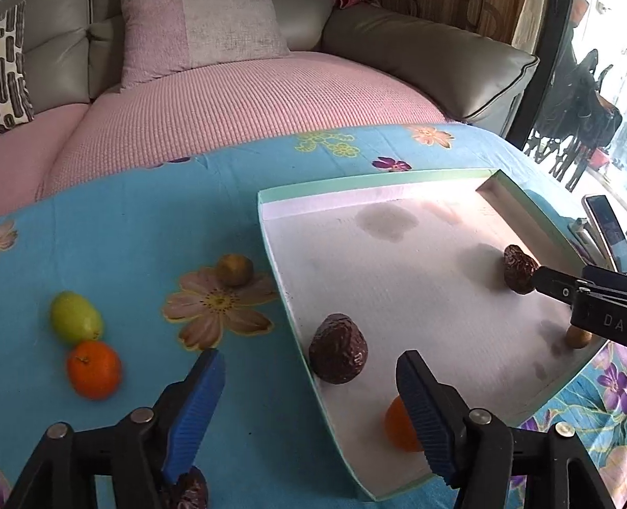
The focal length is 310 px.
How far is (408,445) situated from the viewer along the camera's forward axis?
141 mm

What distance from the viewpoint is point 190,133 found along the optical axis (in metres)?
0.393

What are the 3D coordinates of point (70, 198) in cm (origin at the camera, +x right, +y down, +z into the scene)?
(-28.0, -6.9, 27.8)

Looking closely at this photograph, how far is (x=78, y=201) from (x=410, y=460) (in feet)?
1.289

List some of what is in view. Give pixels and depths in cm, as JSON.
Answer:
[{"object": "floral worktop", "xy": [108, 237], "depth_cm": 24.7}]

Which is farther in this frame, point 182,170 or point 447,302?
point 182,170

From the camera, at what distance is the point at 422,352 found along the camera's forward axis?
0.646 feet

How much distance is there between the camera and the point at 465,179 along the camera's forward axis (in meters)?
0.320

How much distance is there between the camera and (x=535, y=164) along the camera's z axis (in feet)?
1.391

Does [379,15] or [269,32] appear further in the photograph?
[379,15]

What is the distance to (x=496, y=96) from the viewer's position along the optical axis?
1.691ft

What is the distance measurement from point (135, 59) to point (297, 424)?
0.754m

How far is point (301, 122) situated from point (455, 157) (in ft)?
0.744

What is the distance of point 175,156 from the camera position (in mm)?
371

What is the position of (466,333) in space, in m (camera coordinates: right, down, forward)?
(0.114, 0.058, 0.209)

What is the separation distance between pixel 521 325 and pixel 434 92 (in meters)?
0.538

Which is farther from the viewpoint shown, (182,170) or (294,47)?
(294,47)

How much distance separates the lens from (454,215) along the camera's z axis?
0.984 feet
